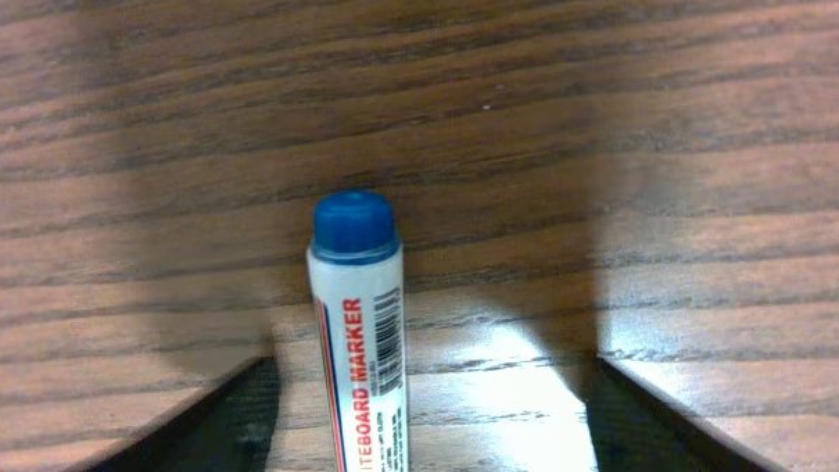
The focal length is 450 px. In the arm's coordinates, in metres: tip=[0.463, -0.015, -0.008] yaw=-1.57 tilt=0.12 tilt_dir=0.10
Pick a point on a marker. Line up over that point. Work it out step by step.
Marker: pixel (357, 347)
Going straight down, the gripper lands at: (424, 378)
Gap right in the image: about -0.011 m
Gap up in the image: about 0.019 m
Image right, in the arm's axes = (cos(yaw), sin(yaw)) = (cos(-1.57), sin(-1.57)) = (0.001, -1.000)
Image up, in the arm's axes = (-sin(yaw), cos(yaw)) = (1.000, 0.001)
Move = gap right * image right + gap up * image up = -0.011 * (0.001, -1.000) + 0.019 * (1.000, 0.001) = (0.019, 0.011) m
Goal = tip + move = (0.463, -0.015) + (0.019, 0.011) = (0.482, -0.004) m
Length of the move = sqrt(0.019^2 + 0.011^2) = 0.022 m
Already lined up (within 0.02 m)? 0.022 >= 0.02, so no
